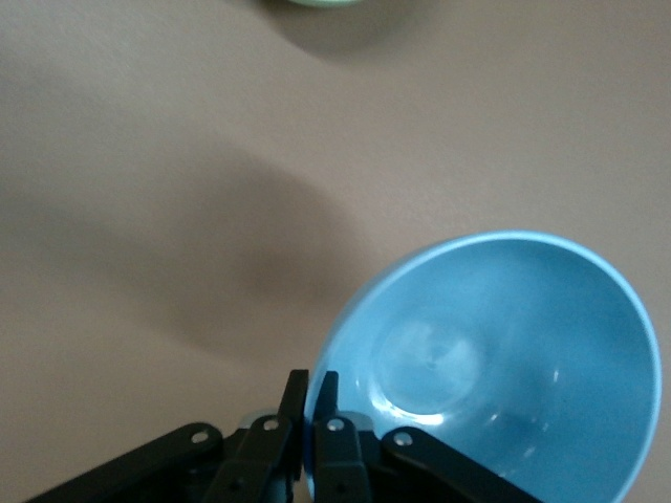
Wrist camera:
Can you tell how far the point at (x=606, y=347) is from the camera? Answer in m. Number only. 0.152
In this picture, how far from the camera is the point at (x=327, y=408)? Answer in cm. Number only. 13.1
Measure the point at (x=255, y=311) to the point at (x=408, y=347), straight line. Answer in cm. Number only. 14.1
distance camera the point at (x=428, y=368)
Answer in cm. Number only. 18.5
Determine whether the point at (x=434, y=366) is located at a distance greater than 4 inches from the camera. Yes
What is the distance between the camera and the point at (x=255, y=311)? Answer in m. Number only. 0.290
